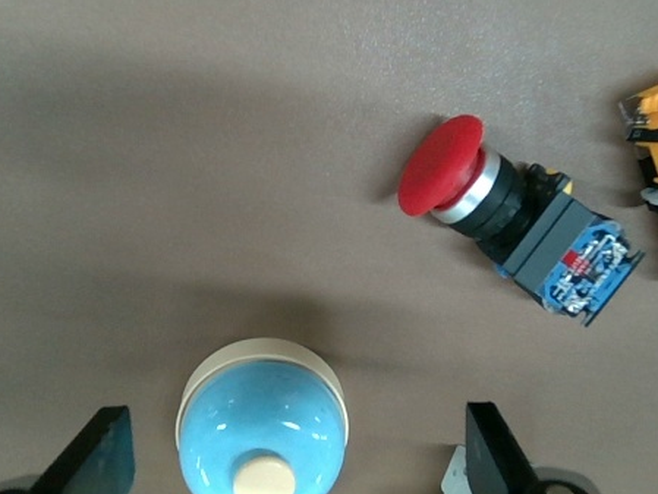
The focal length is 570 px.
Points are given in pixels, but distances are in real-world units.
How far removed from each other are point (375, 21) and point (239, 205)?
0.260 ft

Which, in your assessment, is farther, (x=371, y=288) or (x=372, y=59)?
(x=371, y=288)

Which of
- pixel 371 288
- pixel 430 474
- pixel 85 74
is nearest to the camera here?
pixel 85 74

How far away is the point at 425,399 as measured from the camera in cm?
22.7

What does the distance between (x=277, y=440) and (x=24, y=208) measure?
11.8cm

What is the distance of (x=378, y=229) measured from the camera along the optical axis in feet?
0.678

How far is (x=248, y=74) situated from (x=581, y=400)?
0.182 metres

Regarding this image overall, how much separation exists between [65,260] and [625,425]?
0.230 metres

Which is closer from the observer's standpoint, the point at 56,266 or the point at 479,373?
the point at 56,266

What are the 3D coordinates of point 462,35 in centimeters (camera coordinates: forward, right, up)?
(18.9, 4.6, 7.2)

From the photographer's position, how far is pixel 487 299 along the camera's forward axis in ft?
0.712

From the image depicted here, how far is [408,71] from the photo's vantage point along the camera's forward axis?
7.54 inches

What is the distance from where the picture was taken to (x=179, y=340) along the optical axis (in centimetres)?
21.5

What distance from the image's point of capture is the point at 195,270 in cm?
20.7

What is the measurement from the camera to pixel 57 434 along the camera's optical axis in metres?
0.222

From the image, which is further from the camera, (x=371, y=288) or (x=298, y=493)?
(x=371, y=288)

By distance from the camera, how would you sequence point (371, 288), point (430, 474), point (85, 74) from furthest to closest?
1. point (430, 474)
2. point (371, 288)
3. point (85, 74)

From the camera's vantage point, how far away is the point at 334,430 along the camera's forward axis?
19.8 centimetres

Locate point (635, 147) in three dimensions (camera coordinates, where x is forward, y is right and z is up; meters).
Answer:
(0.201, 0.111, 0.036)

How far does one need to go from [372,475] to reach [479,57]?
167mm

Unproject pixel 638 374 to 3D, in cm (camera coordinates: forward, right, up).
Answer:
(23.0, 12.5, -5.1)

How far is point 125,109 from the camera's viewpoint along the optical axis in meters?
0.190

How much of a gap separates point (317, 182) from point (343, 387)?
0.267 ft
